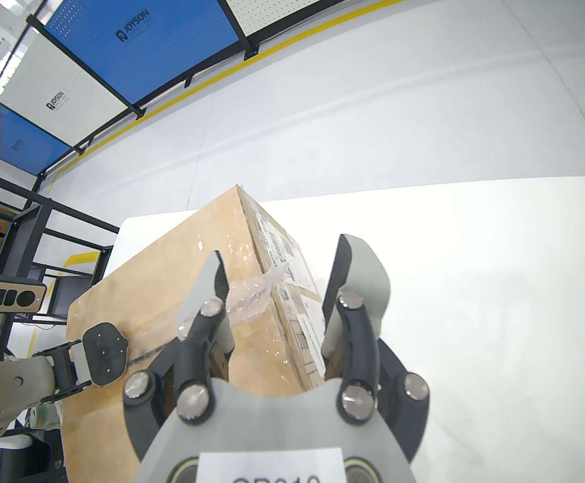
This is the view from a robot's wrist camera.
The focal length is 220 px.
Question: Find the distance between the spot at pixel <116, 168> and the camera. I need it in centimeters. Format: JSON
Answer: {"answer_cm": 212.2}

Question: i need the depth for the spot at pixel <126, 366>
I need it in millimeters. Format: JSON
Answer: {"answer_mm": 213}

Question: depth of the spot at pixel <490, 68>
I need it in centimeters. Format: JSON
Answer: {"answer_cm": 86.2}

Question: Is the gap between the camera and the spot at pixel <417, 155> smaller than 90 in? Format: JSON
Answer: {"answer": true}

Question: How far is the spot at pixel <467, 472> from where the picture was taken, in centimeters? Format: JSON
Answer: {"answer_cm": 20.1}

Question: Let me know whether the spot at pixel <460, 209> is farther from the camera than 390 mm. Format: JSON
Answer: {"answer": false}

